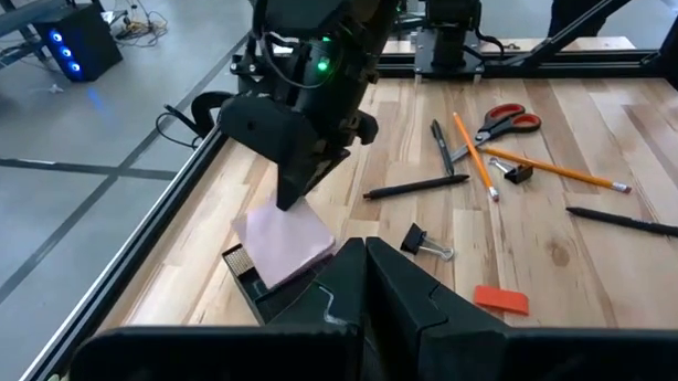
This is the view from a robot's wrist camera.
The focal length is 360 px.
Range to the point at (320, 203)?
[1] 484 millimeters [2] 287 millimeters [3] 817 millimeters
[1]
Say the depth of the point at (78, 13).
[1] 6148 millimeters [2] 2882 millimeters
[2]
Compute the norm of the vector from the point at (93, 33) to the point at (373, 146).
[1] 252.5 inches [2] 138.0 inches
[2]
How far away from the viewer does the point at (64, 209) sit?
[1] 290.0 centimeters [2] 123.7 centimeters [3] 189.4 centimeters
[3]
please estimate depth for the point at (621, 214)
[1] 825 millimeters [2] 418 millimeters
[2]
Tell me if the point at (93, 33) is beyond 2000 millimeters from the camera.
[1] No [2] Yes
[2]
